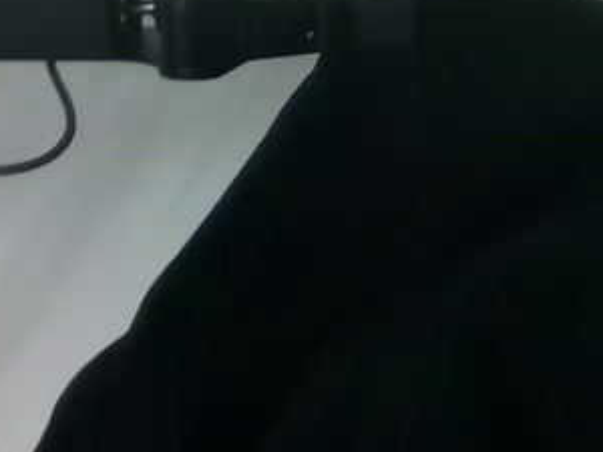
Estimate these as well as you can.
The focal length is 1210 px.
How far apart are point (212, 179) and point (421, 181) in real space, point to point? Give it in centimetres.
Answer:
Around 12.9 cm.
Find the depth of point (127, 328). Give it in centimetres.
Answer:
I'd say 44.8 cm.
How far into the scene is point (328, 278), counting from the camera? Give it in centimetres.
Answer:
Maybe 38.9 cm.
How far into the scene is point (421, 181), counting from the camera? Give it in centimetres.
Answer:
It's 38.2 cm away.
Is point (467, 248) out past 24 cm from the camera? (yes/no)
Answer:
Yes
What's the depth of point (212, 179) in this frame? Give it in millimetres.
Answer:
Point (212, 179) sits about 488 mm away.
